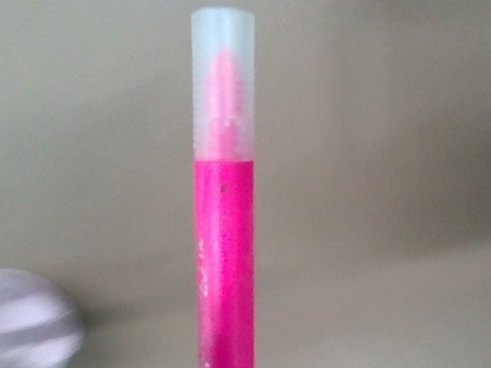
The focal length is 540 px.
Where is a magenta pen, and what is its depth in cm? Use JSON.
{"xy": [221, 30], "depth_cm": 12.9}
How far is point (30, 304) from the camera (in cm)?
33.2
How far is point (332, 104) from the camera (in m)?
0.255
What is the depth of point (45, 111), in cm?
28.7
